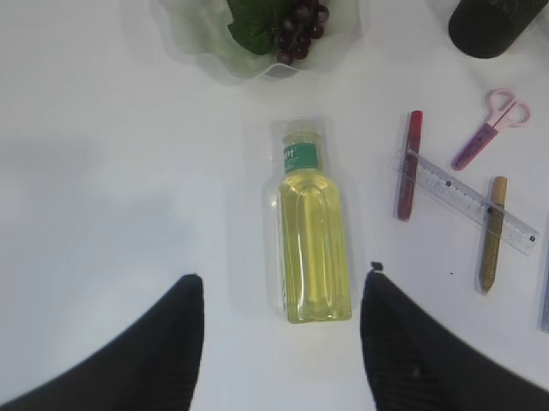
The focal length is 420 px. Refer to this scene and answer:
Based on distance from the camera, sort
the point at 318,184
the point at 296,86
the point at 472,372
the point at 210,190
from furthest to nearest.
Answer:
the point at 296,86
the point at 210,190
the point at 318,184
the point at 472,372

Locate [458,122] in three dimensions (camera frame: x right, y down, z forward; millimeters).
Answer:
(212, -81, 491)

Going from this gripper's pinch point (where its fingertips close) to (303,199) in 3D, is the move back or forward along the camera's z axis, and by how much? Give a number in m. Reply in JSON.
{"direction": "forward", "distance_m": 0.285}

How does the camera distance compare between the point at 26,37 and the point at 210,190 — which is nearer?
the point at 210,190

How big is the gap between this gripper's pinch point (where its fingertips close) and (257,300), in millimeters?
317

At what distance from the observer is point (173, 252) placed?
43.9cm

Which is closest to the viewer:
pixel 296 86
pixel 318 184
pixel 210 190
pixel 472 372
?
pixel 472 372

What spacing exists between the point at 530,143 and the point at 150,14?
1.558 ft

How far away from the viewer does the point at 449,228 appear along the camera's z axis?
453 mm

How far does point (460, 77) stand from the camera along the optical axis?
1.670 feet

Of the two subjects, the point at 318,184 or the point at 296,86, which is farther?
the point at 296,86

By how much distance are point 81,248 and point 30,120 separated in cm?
16.4

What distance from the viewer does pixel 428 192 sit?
0.46m

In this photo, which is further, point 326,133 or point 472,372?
point 326,133

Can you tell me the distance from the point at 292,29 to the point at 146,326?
1.437 ft

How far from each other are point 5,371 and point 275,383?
10.15 inches

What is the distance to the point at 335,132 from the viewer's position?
0.48m

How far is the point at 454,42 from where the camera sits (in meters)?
0.52

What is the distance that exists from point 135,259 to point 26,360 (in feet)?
0.45

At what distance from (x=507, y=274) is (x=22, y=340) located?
48.9 centimetres

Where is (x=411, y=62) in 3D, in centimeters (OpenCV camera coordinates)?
(16.5, -15.7, 51.4)

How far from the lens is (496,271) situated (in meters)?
0.44

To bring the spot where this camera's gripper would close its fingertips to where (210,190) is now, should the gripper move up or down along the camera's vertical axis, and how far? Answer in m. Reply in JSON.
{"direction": "up", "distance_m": 0.033}

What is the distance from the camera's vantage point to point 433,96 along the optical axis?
501 millimetres

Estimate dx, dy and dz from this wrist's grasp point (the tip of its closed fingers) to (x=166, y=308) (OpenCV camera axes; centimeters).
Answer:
(-2.7, -0.5, -2.5)

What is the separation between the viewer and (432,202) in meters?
0.46

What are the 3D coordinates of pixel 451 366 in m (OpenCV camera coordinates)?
(0.031, 0.030, 0.074)
